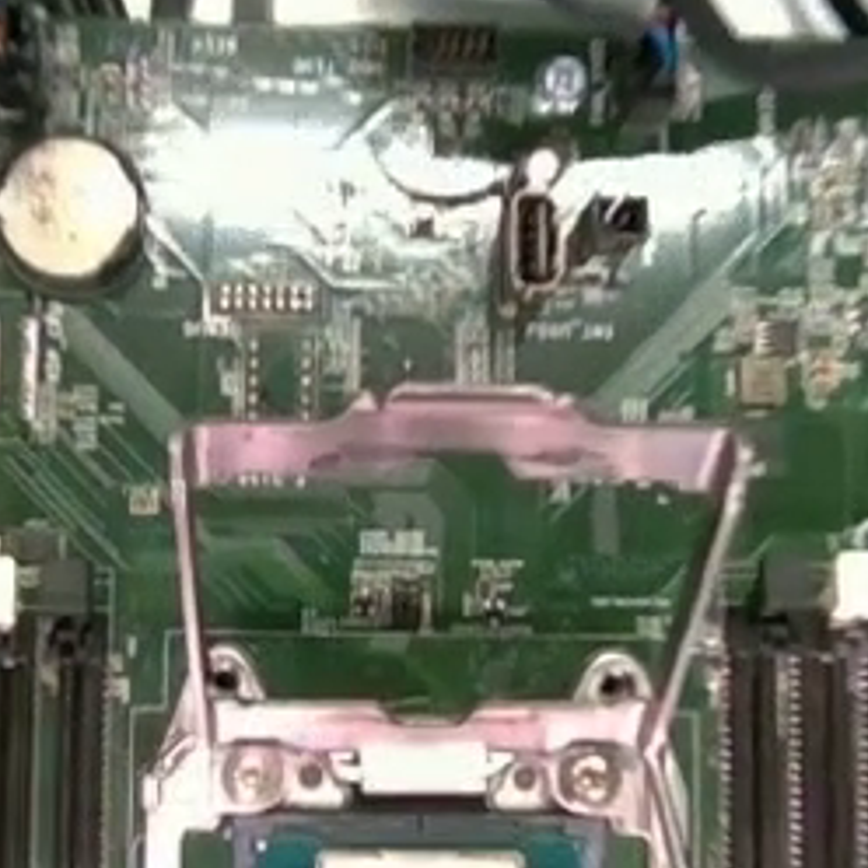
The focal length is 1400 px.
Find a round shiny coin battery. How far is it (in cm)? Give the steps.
Pixel: (64, 204)
Opposite edges: (18, 152), (120, 272)
Span in the image = sqrt((120 - 18)**2 + (272 - 152)**2) = 157 px
Physical span ~ 2.2 cm
Distance = focal length * physical span / span in the image = 1400 * 2.2 / 157 = 19.6 cm
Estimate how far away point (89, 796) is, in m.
0.193
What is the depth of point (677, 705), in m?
0.198
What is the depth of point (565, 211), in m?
0.203
